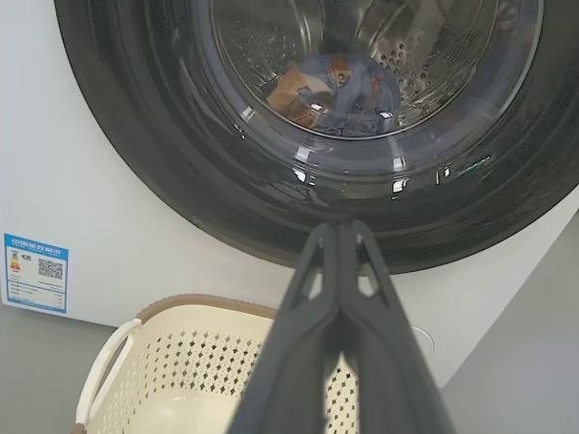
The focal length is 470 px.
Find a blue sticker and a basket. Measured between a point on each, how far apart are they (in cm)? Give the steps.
Blue sticker: at (34, 260), depth ≈ 49.5 cm
Basket: at (157, 405), depth ≈ 50.1 cm
Gap in the image plane ≈ 20.7 cm
Depth gap = 50.1 - 49.5 = 0.6 cm
Straight-line distance = sqrt(gap in the image plane^2 + depth gap^2) = sqrt(20.7^2 + 0.6^2) = 20.7 cm
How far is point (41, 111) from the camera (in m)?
0.407
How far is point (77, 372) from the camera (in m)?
0.507
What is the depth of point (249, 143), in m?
0.426
